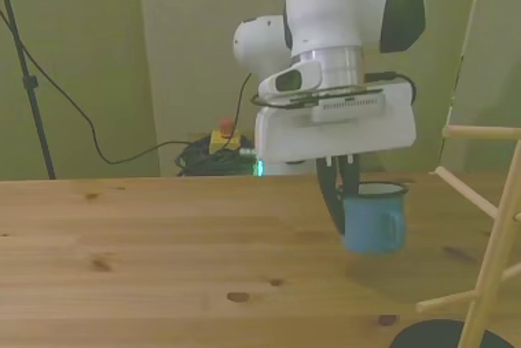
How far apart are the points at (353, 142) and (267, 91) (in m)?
0.126
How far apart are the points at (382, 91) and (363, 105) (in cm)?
2.9
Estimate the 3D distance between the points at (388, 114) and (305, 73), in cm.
12.1
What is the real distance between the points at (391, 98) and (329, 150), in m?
0.098
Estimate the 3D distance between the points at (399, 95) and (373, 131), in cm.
5.3
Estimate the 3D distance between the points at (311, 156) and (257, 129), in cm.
7.4
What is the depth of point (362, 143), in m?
0.669
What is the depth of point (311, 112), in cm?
65.9
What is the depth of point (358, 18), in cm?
64.0
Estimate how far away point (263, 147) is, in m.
0.659
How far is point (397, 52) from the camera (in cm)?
72.2
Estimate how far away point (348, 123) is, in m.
0.665
